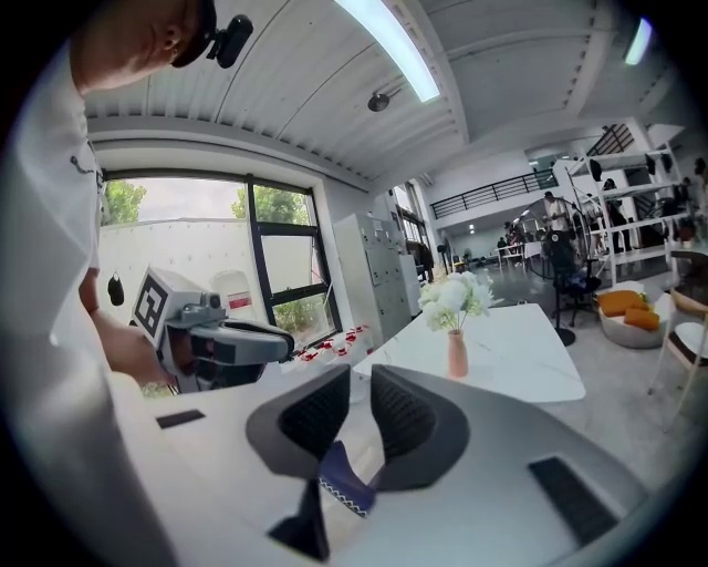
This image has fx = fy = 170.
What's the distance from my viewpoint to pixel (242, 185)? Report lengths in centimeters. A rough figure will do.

Looks like 156 cm.

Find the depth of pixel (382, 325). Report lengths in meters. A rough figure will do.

Around 1.92 m.

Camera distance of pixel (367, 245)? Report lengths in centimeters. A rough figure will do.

About 194 cm from the camera.

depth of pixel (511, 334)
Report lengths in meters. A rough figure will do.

0.49 m from the camera.

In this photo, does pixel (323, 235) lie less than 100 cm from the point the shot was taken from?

No

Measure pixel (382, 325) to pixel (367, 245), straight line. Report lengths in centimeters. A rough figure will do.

96 cm or so.

